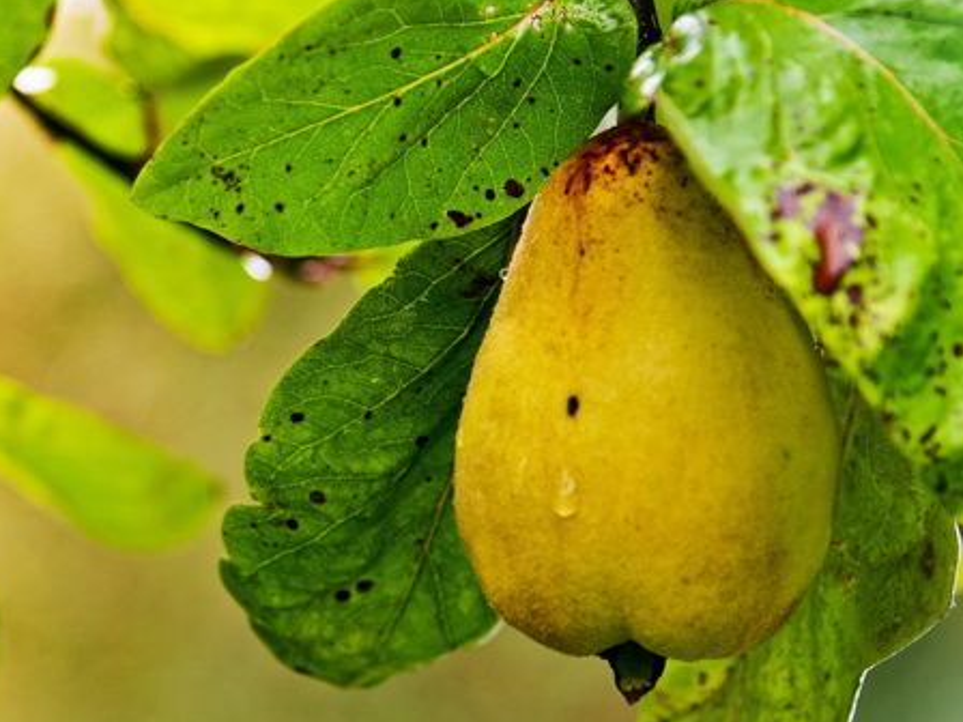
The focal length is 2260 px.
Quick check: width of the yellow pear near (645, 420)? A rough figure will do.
6 cm

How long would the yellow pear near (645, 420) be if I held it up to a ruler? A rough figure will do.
9 cm

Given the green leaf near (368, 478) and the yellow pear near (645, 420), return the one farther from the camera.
The green leaf

